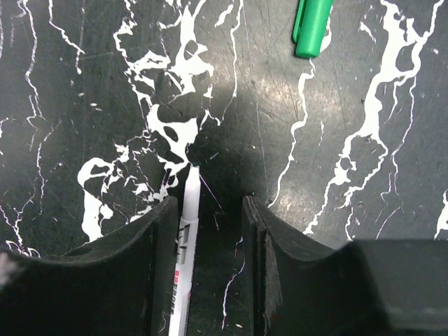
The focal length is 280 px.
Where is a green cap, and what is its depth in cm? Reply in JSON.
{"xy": [313, 12], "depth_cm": 12.2}
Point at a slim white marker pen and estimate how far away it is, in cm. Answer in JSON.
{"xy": [189, 224], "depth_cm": 15.1}
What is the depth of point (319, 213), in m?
0.153
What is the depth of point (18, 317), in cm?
3.4
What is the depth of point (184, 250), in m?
0.156
